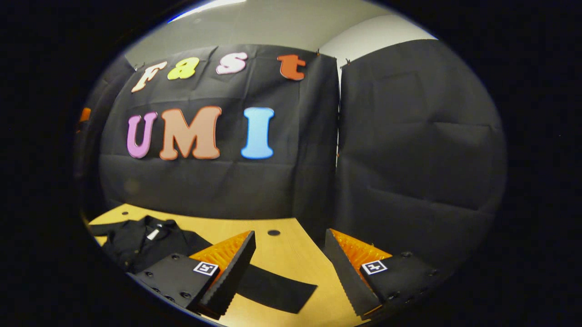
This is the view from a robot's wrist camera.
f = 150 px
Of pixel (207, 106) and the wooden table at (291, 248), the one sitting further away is pixel (207, 106).
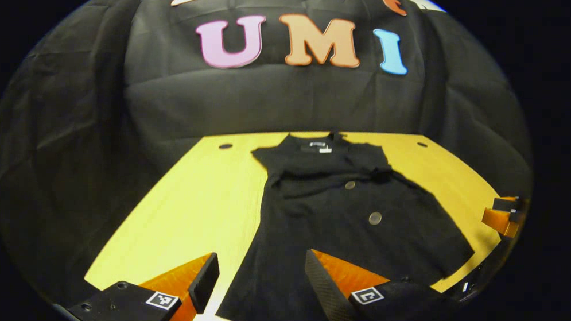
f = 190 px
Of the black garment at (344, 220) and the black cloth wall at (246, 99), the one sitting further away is the black cloth wall.
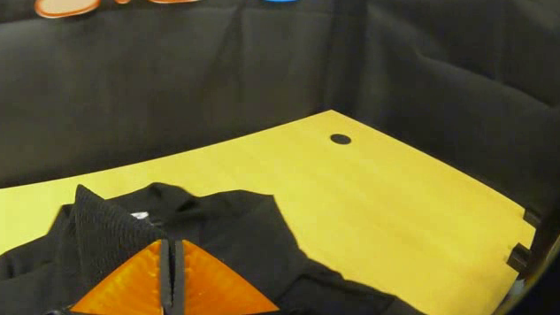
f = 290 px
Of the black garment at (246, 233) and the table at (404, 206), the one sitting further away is the table.
